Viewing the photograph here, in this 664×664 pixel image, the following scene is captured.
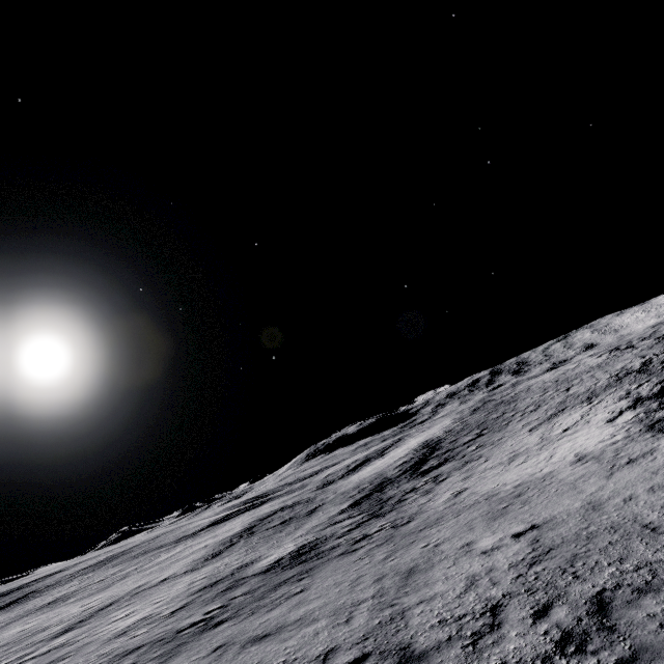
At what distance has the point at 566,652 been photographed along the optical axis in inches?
226

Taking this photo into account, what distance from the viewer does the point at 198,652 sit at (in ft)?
34.9

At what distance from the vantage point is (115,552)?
2301 inches

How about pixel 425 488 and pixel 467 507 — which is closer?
pixel 467 507

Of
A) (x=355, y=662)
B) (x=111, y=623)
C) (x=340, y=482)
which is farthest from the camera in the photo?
(x=340, y=482)

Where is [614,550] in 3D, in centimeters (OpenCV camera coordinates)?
(683, 527, 802)

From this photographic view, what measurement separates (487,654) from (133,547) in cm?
6953

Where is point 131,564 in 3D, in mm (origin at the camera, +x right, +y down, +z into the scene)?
(-24547, 28479, 40594)

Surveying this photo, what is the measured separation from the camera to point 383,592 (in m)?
10.2

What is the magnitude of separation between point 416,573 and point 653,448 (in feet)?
34.9

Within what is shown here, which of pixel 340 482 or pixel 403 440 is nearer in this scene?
pixel 340 482

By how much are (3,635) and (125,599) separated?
15.9m

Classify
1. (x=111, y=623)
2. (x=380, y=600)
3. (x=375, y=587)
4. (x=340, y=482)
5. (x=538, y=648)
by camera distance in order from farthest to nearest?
(x=340, y=482) > (x=111, y=623) > (x=375, y=587) > (x=380, y=600) > (x=538, y=648)

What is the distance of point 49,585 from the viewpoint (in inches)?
1934

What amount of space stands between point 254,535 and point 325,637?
22103 mm

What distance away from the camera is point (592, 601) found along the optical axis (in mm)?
6672

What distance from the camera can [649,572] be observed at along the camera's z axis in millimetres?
6863

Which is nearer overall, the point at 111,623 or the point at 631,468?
the point at 631,468

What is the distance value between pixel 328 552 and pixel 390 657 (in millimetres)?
10140

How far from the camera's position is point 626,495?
1042 cm

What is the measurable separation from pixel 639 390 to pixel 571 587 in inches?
874

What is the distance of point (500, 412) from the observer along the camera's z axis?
120 feet

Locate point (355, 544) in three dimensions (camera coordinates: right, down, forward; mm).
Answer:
(1147, 10425, 16312)
